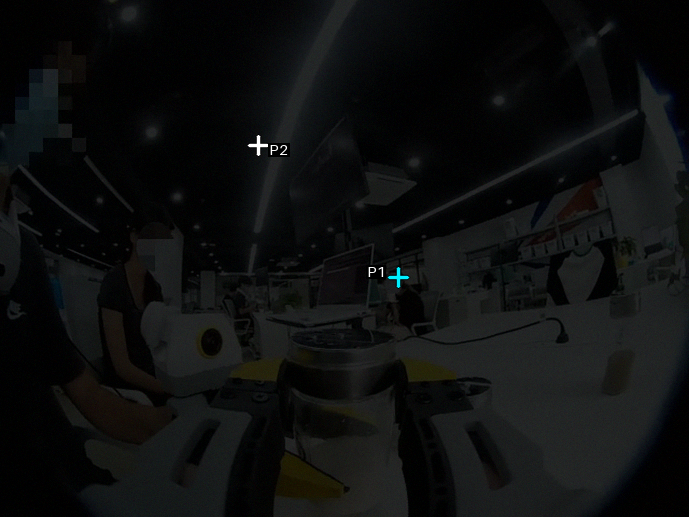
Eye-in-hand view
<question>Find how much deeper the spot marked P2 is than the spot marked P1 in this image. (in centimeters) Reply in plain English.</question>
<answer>The depth of the spot marked P2 exceeds that of the spot marked P1 by 56 cm.</answer>
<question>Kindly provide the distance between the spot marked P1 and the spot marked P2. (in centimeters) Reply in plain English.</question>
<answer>In the real scene, the spot marked P1 and the spot marked P2 are separated by 254 cm, point to point.</answer>
